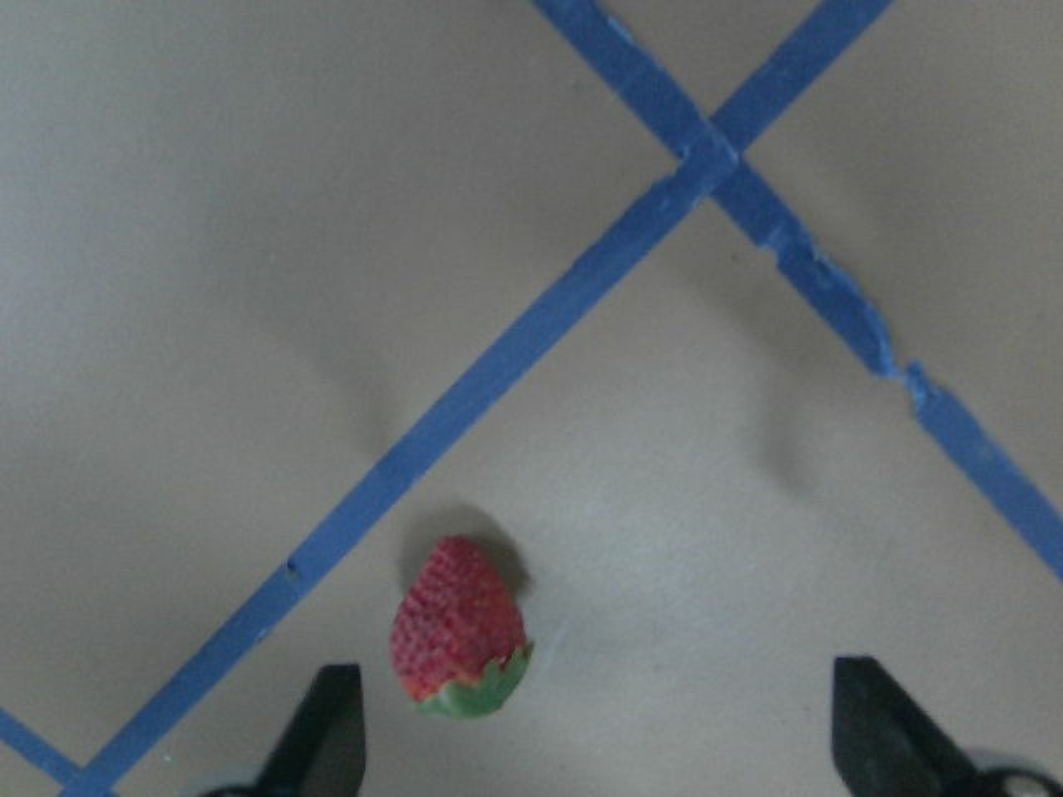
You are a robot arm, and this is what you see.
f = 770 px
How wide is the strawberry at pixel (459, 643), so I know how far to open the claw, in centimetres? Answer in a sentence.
I'd say 3.1 cm.
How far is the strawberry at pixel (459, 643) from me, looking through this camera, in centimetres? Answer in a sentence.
It's roughly 16.6 cm from the lens.
